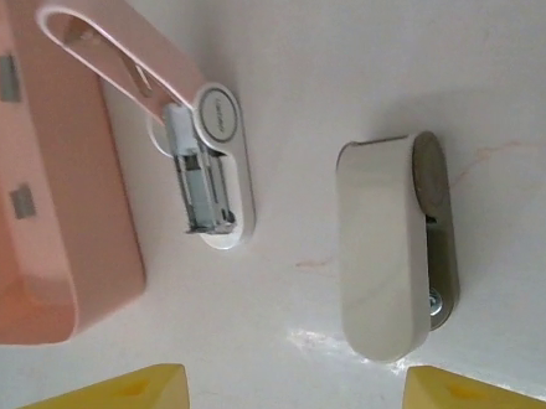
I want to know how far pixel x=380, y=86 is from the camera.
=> Around 16.4 centimeters.
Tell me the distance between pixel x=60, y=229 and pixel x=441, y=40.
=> Around 16.3 centimeters.
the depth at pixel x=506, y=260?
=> Around 14.9 centimeters.
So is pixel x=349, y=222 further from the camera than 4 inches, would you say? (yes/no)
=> Yes.
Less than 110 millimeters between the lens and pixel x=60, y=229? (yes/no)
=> No.
